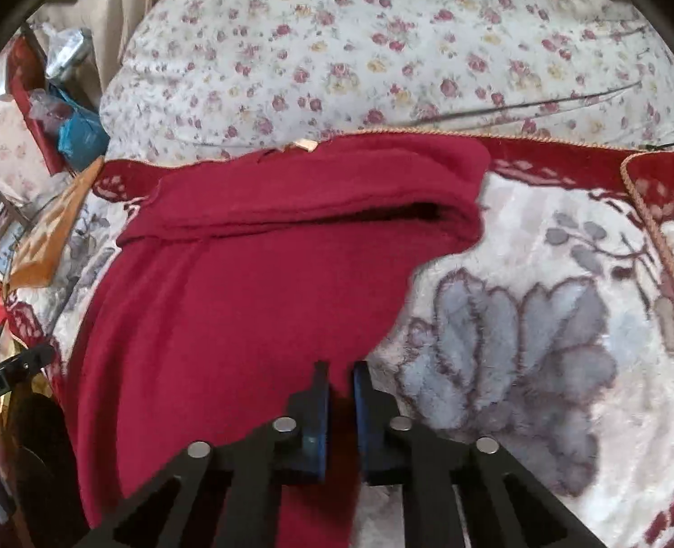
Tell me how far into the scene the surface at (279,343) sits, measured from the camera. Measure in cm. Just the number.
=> 14.3
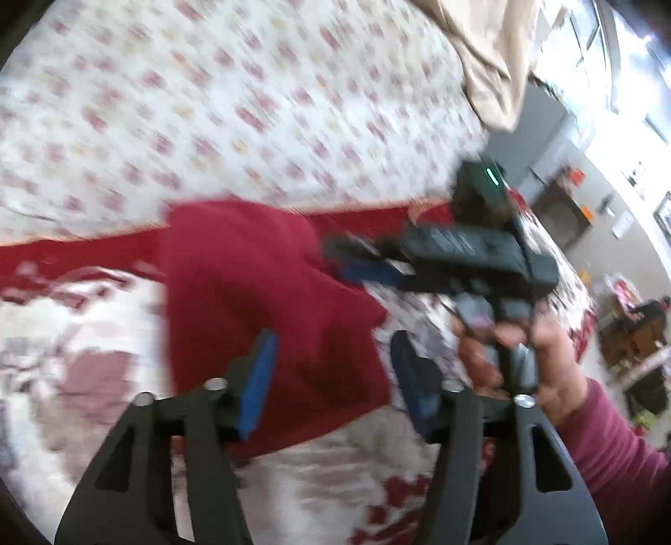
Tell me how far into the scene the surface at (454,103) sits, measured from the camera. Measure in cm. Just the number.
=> 54.1
